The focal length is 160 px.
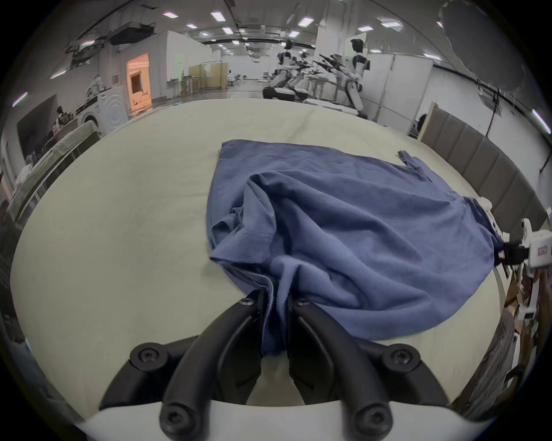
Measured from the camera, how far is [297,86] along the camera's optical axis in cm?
358.5

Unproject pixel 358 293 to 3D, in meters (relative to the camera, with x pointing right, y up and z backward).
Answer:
(0.077, -0.068, -0.129)

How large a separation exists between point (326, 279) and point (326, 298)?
1.7 cm

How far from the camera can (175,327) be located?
0.261 ft

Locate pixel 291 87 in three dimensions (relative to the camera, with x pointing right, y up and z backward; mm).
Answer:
(403, 3503, -3348)

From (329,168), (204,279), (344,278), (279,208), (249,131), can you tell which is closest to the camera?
(204,279)

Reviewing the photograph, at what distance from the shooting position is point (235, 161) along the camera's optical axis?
0.700 ft

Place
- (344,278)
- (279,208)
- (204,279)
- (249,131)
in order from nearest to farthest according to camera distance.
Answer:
(204,279) < (344,278) < (279,208) < (249,131)

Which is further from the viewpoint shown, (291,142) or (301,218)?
(291,142)

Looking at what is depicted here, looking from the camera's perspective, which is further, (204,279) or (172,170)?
(172,170)

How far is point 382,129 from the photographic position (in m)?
0.652

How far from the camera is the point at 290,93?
107.94 inches

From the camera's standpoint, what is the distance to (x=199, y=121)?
1.194ft

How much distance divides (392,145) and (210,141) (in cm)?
57.0

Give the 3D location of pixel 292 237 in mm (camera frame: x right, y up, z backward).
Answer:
(16, -16, -160)

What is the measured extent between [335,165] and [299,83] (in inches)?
199.23

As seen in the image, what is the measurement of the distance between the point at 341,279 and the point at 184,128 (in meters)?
0.449

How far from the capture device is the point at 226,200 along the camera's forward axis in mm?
175

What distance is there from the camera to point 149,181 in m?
0.175

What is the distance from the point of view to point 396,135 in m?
0.639

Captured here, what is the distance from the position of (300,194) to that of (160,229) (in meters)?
0.149

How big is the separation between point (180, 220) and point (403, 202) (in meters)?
0.303

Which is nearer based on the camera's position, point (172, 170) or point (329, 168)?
point (172, 170)
